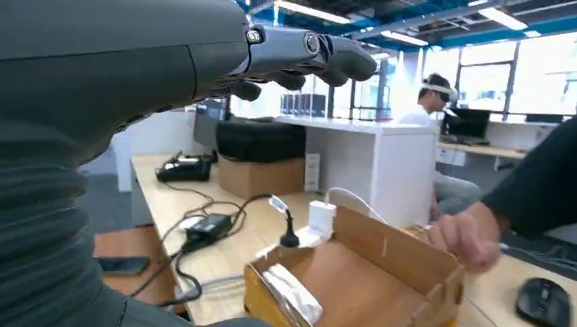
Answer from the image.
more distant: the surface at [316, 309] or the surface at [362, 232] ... surface at [362, 232]
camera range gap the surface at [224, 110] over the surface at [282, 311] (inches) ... 37.4
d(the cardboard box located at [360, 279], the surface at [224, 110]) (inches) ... 41.4
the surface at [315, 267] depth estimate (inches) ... 16.9
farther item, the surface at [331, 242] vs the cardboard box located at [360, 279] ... surface at [331, 242]
